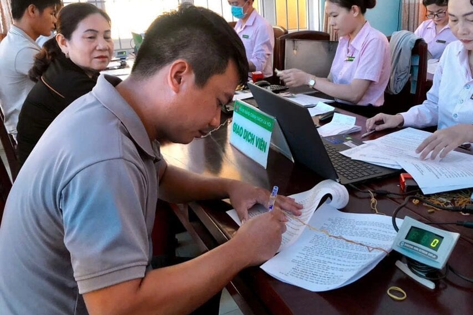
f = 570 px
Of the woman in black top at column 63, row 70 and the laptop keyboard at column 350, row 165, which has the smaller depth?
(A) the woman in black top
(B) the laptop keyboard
(B)
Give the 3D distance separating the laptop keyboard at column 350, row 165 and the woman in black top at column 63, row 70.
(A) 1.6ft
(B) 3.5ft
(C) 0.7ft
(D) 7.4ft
(B)
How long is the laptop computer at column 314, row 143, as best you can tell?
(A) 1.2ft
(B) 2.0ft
(A)
